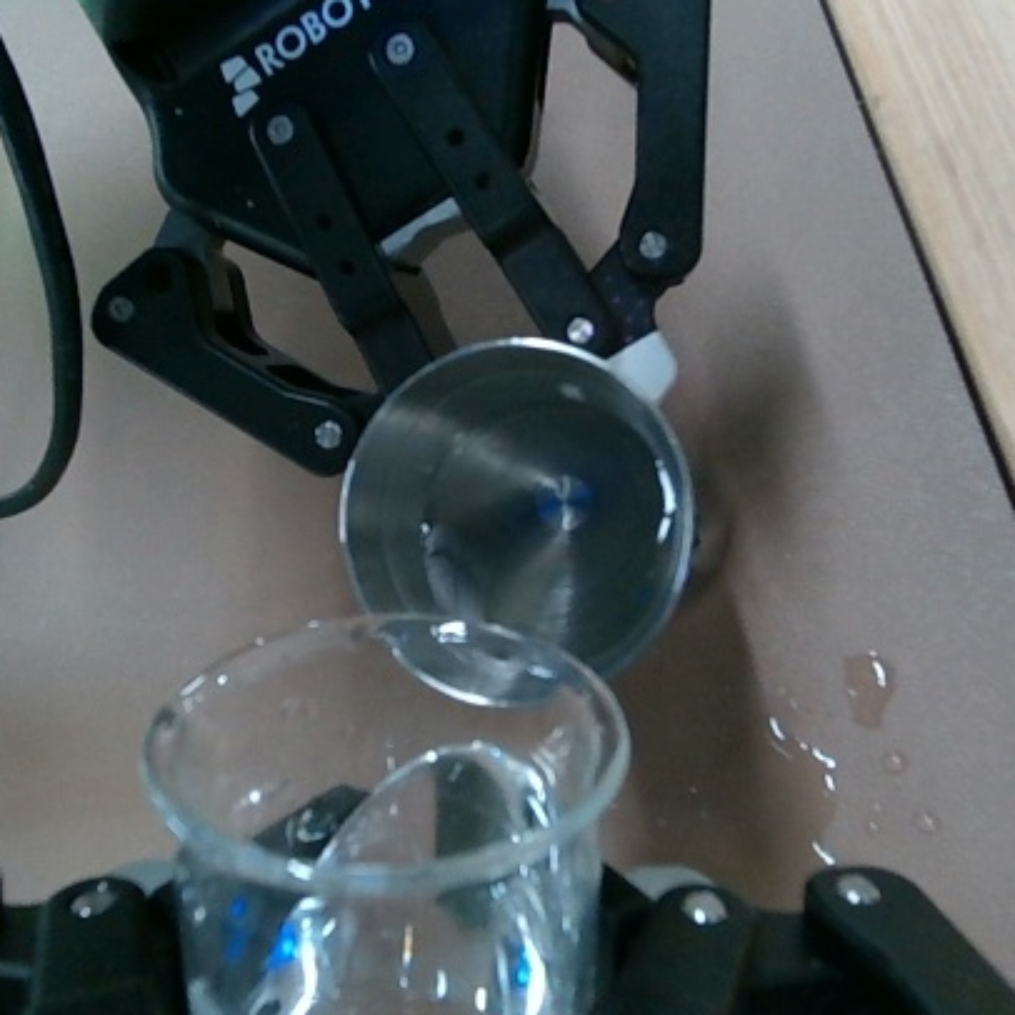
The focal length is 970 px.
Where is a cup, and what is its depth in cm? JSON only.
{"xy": [381, 788], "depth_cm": 13.1}
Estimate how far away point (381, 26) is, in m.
0.164
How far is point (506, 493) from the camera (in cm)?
15.9
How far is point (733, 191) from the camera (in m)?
0.265
